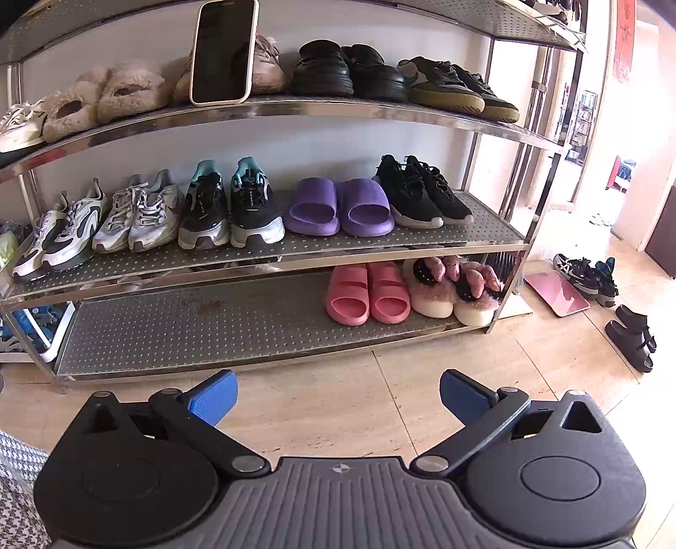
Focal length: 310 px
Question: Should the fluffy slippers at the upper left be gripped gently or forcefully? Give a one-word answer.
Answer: Gently

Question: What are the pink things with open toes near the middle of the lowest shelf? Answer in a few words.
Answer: A pair of slide sandals

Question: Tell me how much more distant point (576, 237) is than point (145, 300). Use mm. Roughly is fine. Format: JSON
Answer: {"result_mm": 499}

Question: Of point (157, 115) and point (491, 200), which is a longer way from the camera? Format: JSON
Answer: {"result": "point (491, 200)"}

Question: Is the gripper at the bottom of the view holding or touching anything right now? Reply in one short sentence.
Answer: No, the gripper is open and empty.

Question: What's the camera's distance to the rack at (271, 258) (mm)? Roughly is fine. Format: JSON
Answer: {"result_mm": 522}

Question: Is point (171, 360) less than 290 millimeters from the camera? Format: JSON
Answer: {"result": false}

